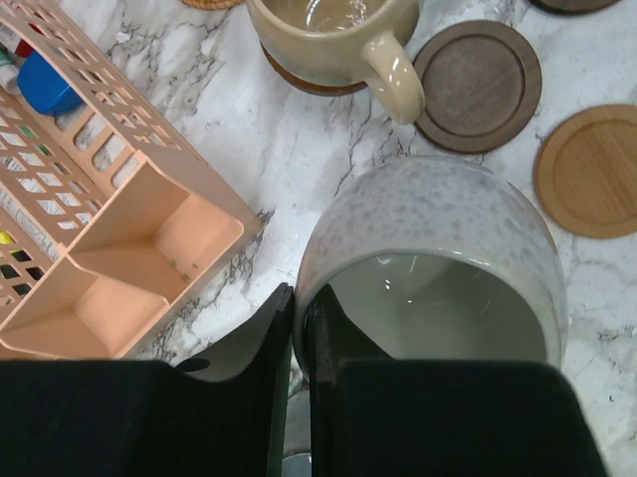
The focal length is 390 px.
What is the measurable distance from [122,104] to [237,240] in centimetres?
12.1

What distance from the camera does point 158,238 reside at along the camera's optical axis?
322 mm

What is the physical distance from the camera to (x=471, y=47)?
265 mm

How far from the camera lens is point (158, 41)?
0.306 m

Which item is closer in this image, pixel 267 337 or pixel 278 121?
pixel 267 337

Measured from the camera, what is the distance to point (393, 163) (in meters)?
0.142

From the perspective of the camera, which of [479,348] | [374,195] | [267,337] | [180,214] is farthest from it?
[180,214]

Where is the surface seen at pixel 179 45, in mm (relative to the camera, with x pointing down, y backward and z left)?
(-156, -304, 112)

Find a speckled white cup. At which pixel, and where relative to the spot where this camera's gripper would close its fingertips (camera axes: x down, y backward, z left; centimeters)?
(428, 229), offset (-2.2, 4.4, -3.6)

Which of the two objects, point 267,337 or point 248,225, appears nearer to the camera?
point 267,337

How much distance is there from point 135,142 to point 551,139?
269mm

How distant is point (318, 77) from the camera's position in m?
0.230

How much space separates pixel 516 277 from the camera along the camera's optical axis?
0.100m

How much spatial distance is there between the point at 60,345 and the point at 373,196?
0.278 m

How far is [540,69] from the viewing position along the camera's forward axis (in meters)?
0.265

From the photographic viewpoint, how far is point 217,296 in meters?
0.323

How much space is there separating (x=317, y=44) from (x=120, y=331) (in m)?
0.261

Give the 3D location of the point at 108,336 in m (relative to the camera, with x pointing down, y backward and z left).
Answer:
(0.075, -0.313, 0.172)
